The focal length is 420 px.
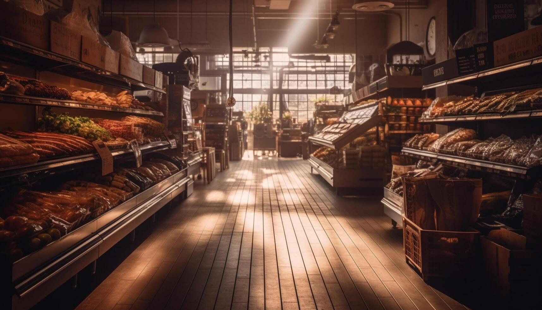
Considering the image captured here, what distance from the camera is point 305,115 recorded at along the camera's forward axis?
22500 mm

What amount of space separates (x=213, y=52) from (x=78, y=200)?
39.4 feet

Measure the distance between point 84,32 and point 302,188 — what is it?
498cm

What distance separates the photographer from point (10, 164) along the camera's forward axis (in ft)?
7.75

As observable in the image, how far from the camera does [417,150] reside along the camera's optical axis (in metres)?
4.82

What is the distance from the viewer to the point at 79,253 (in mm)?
2752

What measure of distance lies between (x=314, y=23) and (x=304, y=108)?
8229 millimetres

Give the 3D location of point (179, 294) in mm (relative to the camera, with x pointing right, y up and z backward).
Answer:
(-600, -917, -2770)

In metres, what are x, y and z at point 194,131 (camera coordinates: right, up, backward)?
(-1.52, 0.47, -8.41)

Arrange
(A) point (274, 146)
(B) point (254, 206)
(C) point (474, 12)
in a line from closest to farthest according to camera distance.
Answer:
(C) point (474, 12) → (B) point (254, 206) → (A) point (274, 146)

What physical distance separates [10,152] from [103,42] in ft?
8.08

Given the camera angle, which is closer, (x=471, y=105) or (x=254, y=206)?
(x=471, y=105)

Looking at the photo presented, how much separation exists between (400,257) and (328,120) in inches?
292

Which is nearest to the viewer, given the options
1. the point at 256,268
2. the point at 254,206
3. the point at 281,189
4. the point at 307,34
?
the point at 256,268

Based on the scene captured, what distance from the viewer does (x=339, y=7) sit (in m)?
11.7

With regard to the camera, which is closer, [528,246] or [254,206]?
[528,246]

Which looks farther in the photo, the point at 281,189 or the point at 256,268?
the point at 281,189

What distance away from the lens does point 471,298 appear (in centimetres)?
271

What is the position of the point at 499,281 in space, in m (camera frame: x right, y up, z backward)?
(1.45, -0.80, -2.67)

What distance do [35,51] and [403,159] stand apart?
18.4 feet

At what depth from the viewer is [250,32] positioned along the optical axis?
636 inches

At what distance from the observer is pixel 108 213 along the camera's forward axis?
342 cm

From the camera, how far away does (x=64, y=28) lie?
131 inches
